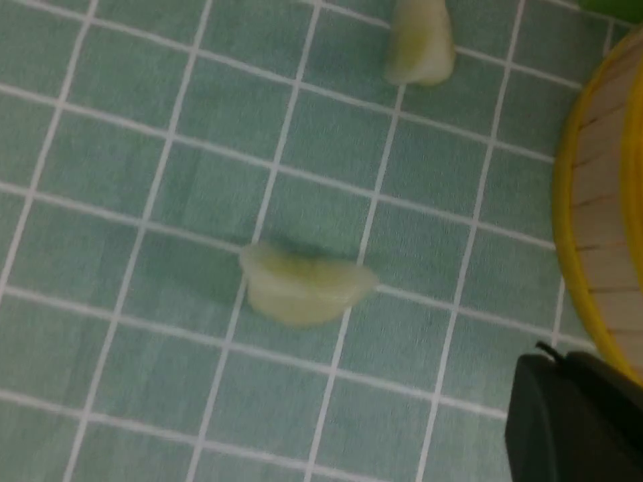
Relative to the camera, point x=457, y=111 sits at a depth of 11.7 inches.
From where the picture was taken, point x=554, y=446 is about 3.4 inches away.
For point x=356, y=371 versus point x=560, y=371, closer to the camera is point x=560, y=371.
From the lens, point x=289, y=35 is about 11.5 inches away.
By my estimate, point x=180, y=136 is 10.9 inches from the camera.
